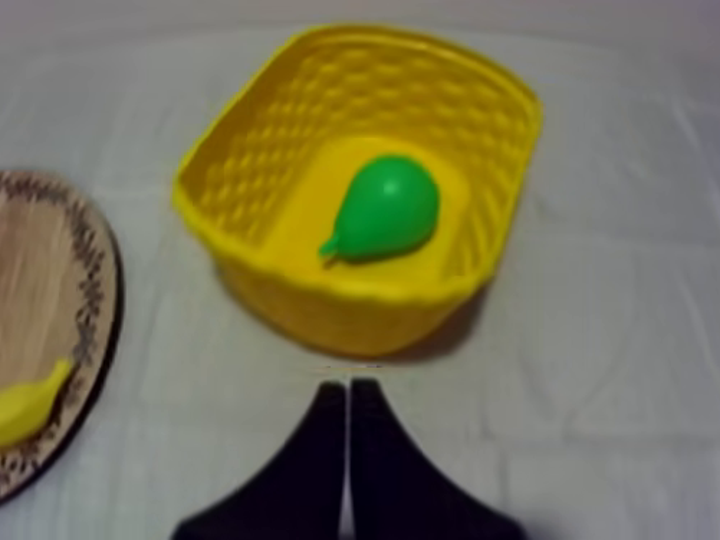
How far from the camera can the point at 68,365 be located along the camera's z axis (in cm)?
32.1

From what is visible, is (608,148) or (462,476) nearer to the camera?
(462,476)

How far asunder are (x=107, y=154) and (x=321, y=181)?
7.76 inches

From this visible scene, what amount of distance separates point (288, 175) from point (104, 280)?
15.6 centimetres

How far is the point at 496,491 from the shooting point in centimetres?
30.7

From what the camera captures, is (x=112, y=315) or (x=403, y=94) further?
(x=403, y=94)

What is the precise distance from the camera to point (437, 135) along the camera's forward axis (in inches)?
16.84

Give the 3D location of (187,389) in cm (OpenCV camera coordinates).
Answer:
(-11.0, 7.6, 34.0)

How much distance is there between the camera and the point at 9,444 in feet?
0.98

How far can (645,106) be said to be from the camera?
490mm

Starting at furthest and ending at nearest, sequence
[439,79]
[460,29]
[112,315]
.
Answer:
[460,29] > [439,79] > [112,315]

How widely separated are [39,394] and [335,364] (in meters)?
0.19

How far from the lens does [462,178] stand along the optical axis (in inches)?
16.74

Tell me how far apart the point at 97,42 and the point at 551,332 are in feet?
1.80

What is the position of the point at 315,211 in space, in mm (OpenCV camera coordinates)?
(-33, -43, 415)

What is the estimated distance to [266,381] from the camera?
0.34 m

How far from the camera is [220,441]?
322mm

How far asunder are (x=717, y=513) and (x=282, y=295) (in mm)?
313

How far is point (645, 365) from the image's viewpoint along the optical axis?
1.143 ft

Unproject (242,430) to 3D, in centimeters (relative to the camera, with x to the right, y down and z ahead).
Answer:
(-7.2, 9.8, 32.7)

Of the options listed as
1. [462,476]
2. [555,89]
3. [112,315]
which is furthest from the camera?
[555,89]

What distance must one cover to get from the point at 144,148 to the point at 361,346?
0.27 metres

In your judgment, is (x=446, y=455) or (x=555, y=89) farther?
(x=555, y=89)
